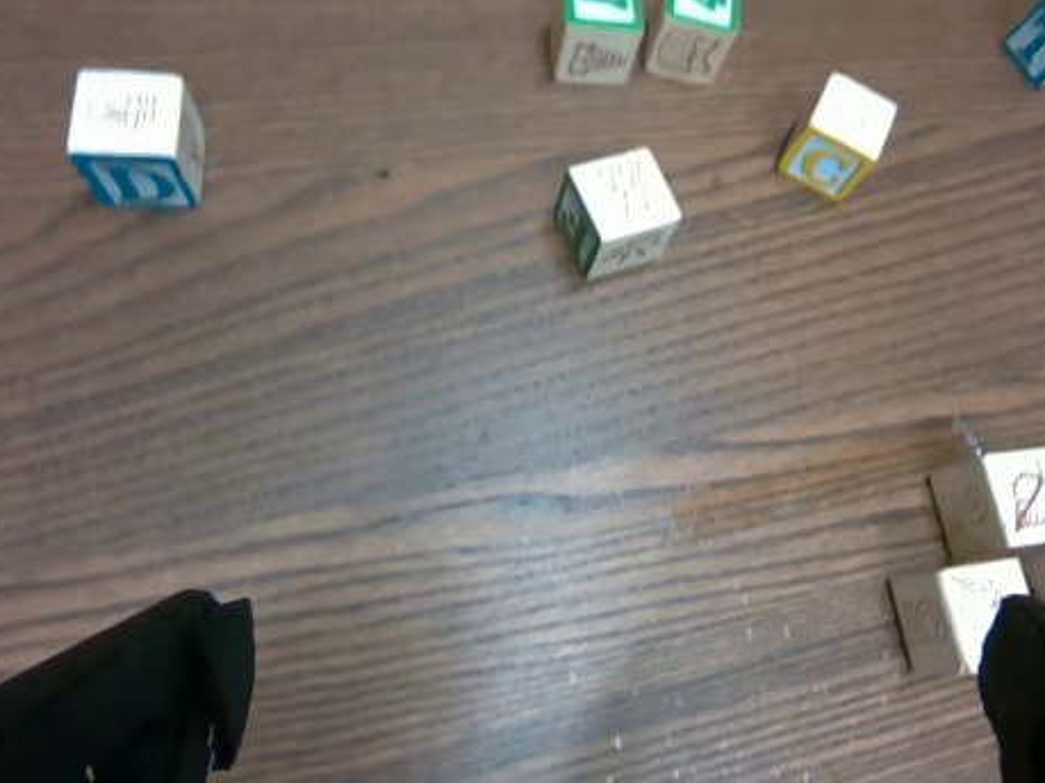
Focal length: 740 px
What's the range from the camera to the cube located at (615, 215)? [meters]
Somewhere near 0.244 m.
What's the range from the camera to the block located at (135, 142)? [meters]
Somewhere near 0.219 m.
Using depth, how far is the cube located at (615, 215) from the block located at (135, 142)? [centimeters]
Approximately 14.8 cm.
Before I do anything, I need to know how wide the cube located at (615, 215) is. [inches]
Probably around 1.6 in.
